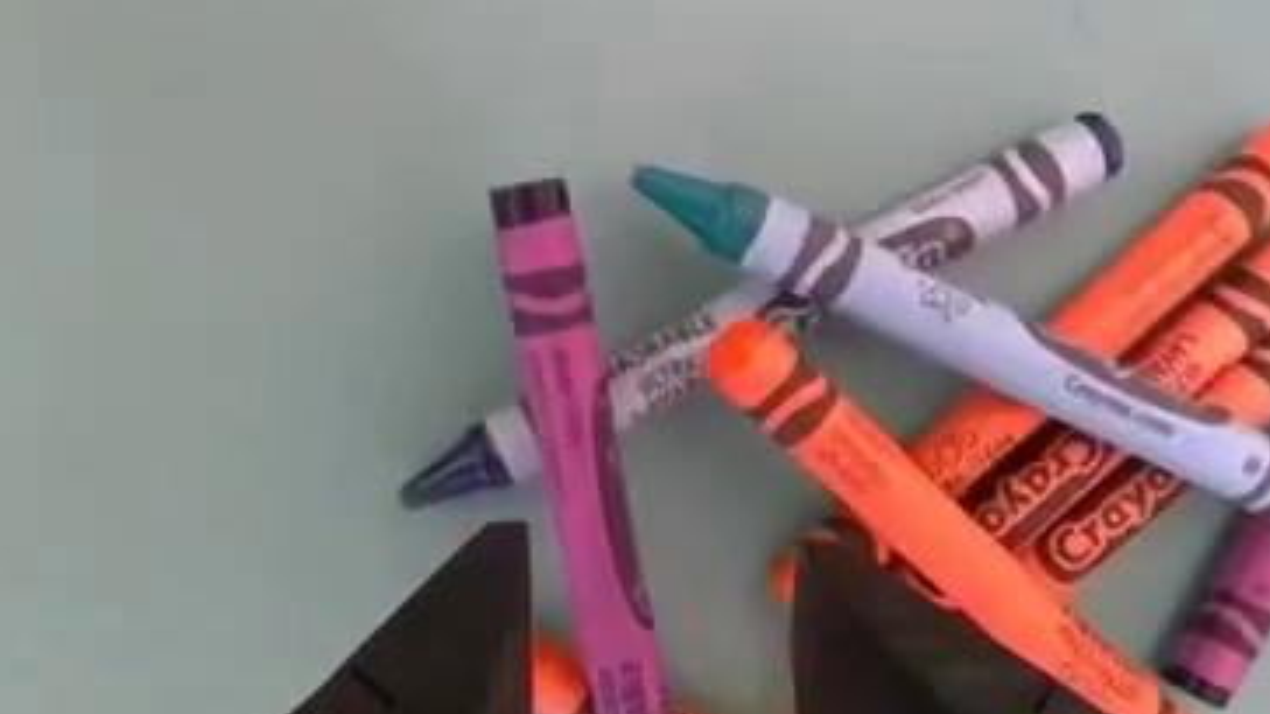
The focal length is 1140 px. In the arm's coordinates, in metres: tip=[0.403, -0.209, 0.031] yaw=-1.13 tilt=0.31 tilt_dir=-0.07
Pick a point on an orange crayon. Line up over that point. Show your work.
Orange crayon: at (764, 376)
Going straight down, the gripper lands at: (620, 552)
Offset right in the image ≈ 0.016 m
Offset up in the image ≈ 0.020 m
Image right, in the arm's axes = (cos(yaw), sin(yaw)) = (cos(-1.13), sin(-1.13)) = (0.427, -0.904)
Image up, in the arm's axes = (-sin(yaw), cos(yaw)) = (0.904, 0.427)
Move = offset right × image right + offset up × image up = 0.016 × (0.427, -0.904) + 0.020 × (0.904, 0.427) = (0.025, -0.006) m
Goal = tip + move = (0.403, -0.209) + (0.025, -0.006) = (0.428, -0.215) m
Length of the move = √(0.025² + (-0.006)²) = 0.026 m
Lined up already (within 0.02 m)? 0.026 ≥ 0.02, so no
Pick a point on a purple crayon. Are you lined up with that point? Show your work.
Purple crayon: at (537, 239)
Going straight down, the gripper lands at: (620, 552)
Offset right in the image ≈ -0.009 m
Offset up in the image ≈ 0.034 m
Image right, in the arm's axes = (cos(yaw), sin(yaw)) = (cos(-1.13), sin(-1.13)) = (0.427, -0.904)
Image up, in the arm's axes = (-sin(yaw), cos(yaw)) = (0.904, 0.427)
Move = offset right × image right + offset up × image up = -0.009 × (0.427, -0.904) + 0.034 × (0.904, 0.427) = (0.027, 0.023) m
Goal = tip + move = (0.403, -0.209) + (0.027, 0.023) = (0.430, -0.186) m
Length of the move = √(0.027² + 0.023²) = 0.035 m
Lined up (within 0.02 m)? 0.035 ≥ 0.02, so no
